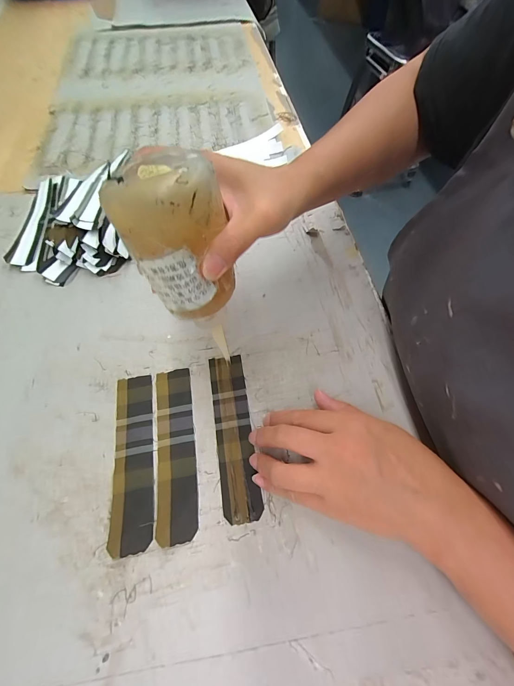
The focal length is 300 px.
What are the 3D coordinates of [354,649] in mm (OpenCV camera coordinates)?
(64, 201, 198)

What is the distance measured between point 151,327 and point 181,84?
0.49 metres

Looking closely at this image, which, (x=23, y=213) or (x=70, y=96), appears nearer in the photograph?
(x=23, y=213)

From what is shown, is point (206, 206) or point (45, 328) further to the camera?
point (45, 328)

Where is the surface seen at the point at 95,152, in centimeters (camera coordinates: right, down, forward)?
(-24.2, -28.6, 45.2)

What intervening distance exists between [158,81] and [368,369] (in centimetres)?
63.4

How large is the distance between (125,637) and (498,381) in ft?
0.94

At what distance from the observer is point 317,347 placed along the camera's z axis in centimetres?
30.2

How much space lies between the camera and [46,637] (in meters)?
0.20

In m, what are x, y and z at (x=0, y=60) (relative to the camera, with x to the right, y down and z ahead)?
(-0.484, -0.534, 0.568)

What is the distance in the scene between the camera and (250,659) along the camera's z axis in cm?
19.5

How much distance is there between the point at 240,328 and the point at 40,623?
0.876ft

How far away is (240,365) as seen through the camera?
296mm

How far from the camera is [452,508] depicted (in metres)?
0.18

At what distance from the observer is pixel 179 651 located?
19.8 centimetres

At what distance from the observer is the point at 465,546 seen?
0.18 metres

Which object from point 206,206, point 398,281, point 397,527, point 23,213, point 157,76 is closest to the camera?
point 206,206

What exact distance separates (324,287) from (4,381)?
334mm

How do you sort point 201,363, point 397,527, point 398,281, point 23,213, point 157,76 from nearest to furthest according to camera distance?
point 397,527 < point 398,281 < point 201,363 < point 23,213 < point 157,76

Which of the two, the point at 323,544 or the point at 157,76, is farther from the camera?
the point at 157,76

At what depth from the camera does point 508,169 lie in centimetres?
17.6

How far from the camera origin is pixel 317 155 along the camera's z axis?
24.7cm

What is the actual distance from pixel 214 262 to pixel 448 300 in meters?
0.16
